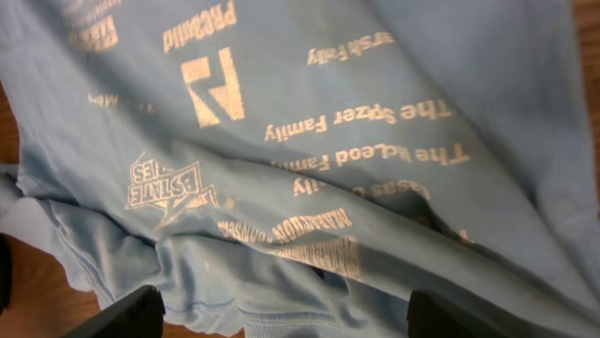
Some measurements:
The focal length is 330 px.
the printed shirt located at x=349, y=133 along-axis offset from the jaw tips = 98 millimeters.
gripper-frame in-plane fingertip move to the printed shirt located at x=349, y=133 = Right by 34 millimeters, then up by 22 millimeters.
